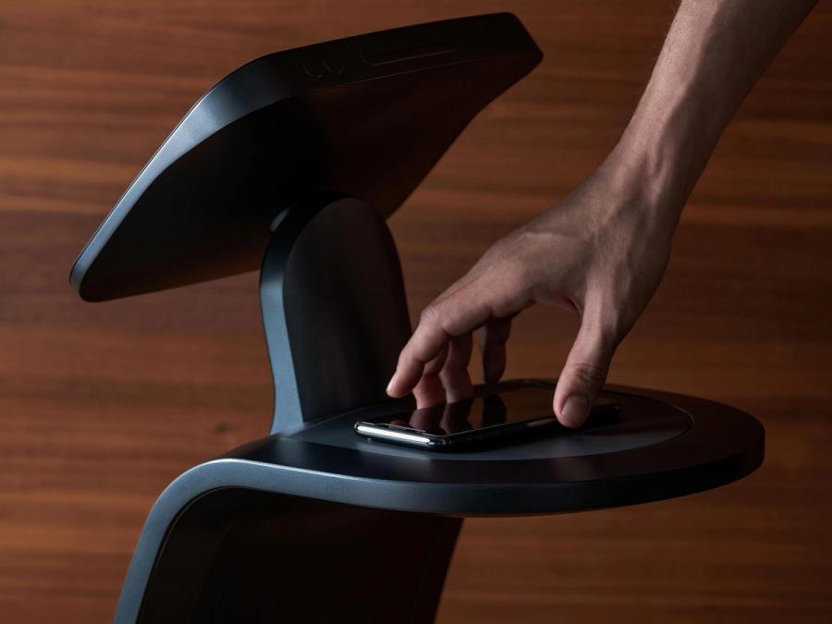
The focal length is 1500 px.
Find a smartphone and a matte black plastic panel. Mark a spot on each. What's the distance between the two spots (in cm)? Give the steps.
Smartphone: pixel (477, 421), depth ≈ 72.1 cm
Matte black plastic panel: pixel (299, 146), depth ≈ 74.9 cm
Offset in the image plane ≈ 16.1 cm
Depth offset = 74.9 − 72.1 = 2.8 cm
Total distance = √(offset in the image plane² + depth offset²) = √(16.1² + 2.8²) = 16.3 cm
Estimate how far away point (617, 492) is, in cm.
63.1
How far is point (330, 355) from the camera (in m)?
0.790
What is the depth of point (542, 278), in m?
0.715
